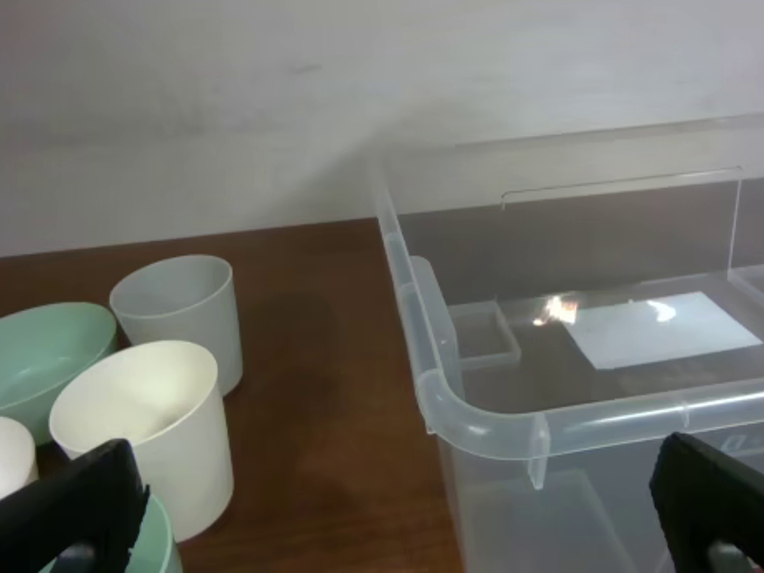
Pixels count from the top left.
Q1. A stop to keep the cup at (x=196, y=313) from being shoved away by the gripper should go on which side of the cup at (x=196, y=313), right or left, in the camera's view?
A1. left

Q2. Is the cup at (x=196, y=313) inside a full-height crop that spans from the image's right edge to the gripper?
A2. no

Q3. Would the test x < width / 2 evaluate to true for the container at (x=142, y=399)?
A3. yes

